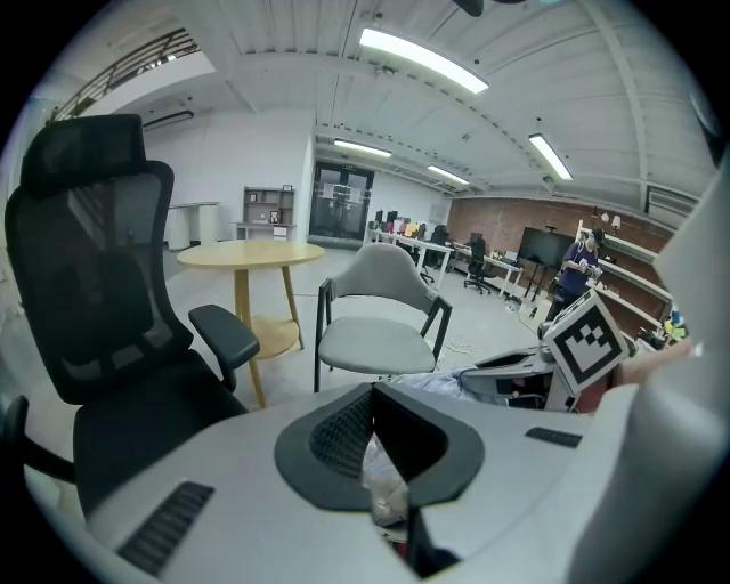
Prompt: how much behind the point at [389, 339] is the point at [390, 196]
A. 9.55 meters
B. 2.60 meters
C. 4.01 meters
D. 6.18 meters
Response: C.

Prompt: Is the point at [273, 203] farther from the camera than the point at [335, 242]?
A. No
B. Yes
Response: A.

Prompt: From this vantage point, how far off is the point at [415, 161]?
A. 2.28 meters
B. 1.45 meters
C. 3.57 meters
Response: C.

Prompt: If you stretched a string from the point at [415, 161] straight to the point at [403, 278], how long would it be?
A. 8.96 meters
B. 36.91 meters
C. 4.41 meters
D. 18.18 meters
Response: C.

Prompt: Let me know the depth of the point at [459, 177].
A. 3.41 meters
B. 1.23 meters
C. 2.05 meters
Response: A.

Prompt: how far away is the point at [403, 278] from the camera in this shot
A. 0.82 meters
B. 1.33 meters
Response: A.

